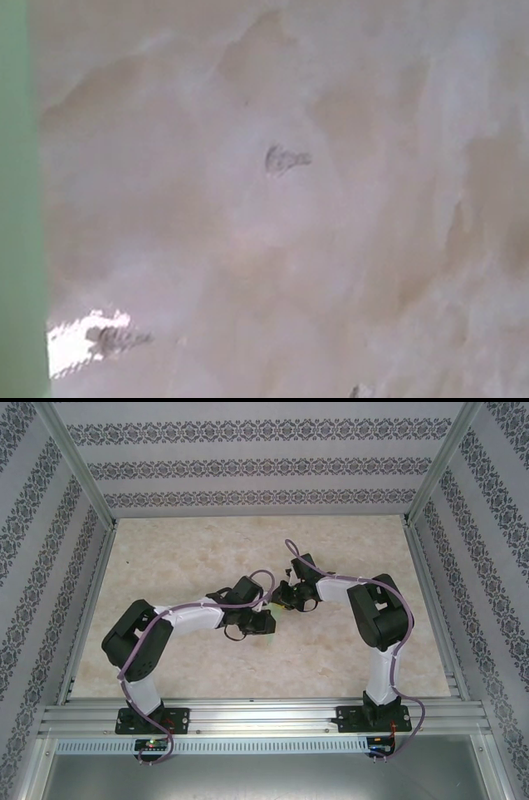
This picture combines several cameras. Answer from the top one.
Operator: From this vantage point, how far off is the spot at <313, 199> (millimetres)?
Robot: Around 162 mm
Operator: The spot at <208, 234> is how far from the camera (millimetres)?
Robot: Around 141 mm
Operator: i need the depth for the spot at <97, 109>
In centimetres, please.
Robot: Around 11.9 cm
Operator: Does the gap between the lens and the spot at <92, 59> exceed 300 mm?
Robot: No
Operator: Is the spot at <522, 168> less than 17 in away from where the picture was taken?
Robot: Yes
